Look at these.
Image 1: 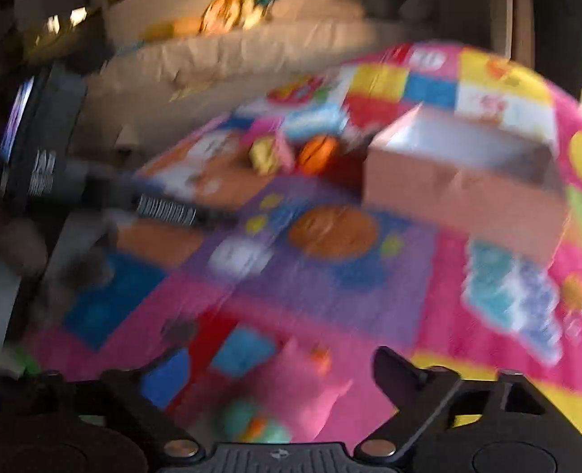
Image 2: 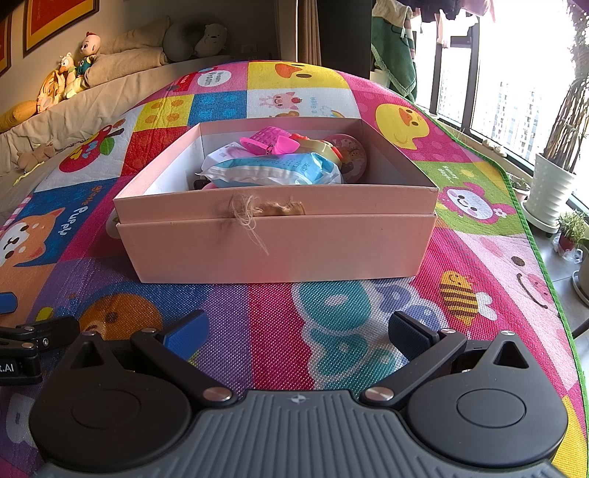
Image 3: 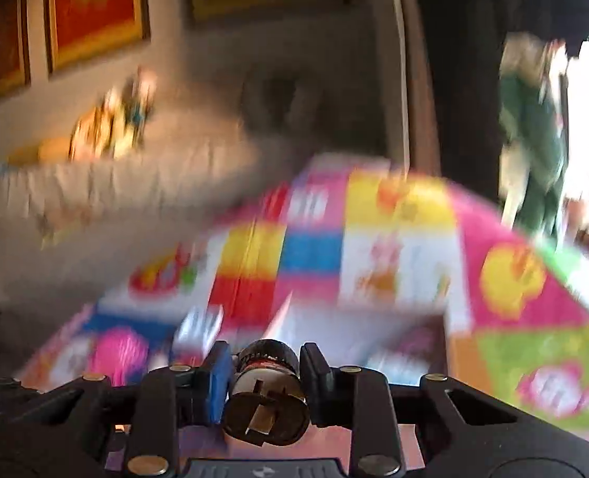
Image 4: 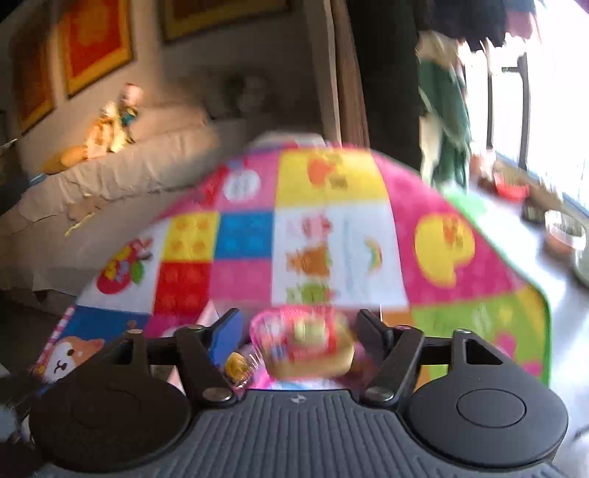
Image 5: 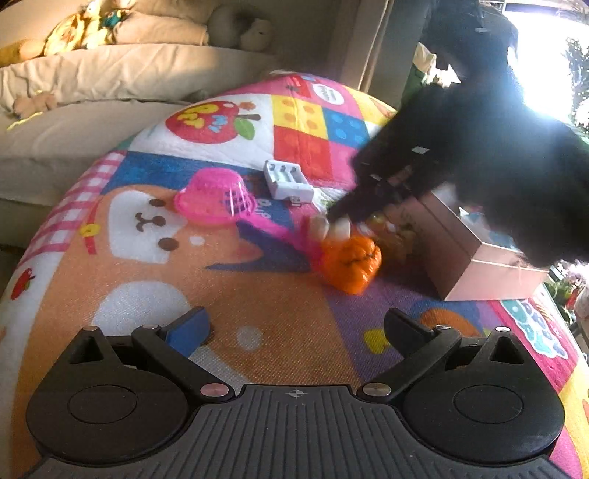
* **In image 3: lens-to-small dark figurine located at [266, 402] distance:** 11.3 cm
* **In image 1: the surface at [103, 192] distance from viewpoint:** 17.5 cm
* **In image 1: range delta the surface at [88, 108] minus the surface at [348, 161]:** 132.4 cm
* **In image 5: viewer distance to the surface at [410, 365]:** 6.9 cm
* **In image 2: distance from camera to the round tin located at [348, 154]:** 25.9 cm
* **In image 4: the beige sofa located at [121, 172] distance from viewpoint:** 122.3 cm
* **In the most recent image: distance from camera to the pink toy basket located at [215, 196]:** 23.6 cm
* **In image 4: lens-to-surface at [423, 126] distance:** 117.9 cm
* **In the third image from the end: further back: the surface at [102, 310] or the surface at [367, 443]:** The surface at [102, 310]
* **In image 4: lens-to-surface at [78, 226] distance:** 105.8 cm
